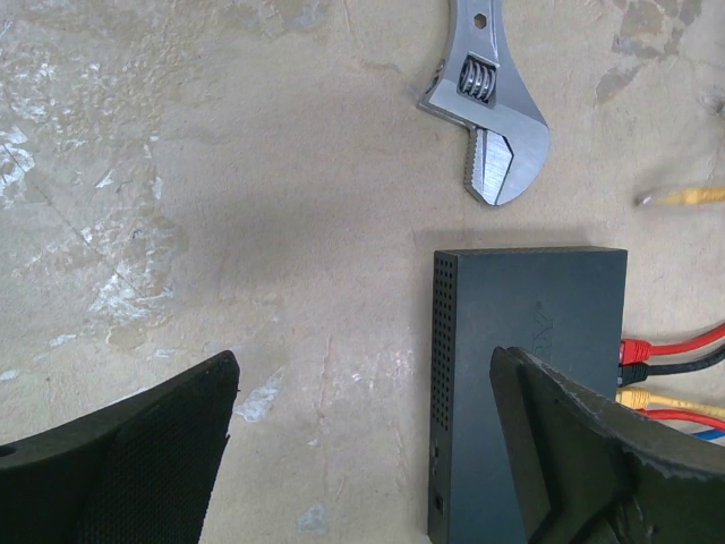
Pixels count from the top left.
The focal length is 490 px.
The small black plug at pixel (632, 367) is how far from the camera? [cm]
26.8 centimeters.
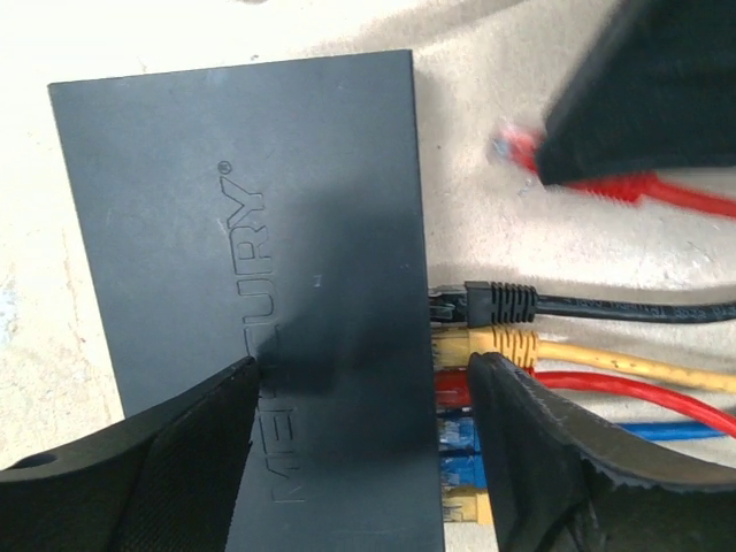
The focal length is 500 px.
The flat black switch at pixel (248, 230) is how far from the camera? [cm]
14.4 centimeters.
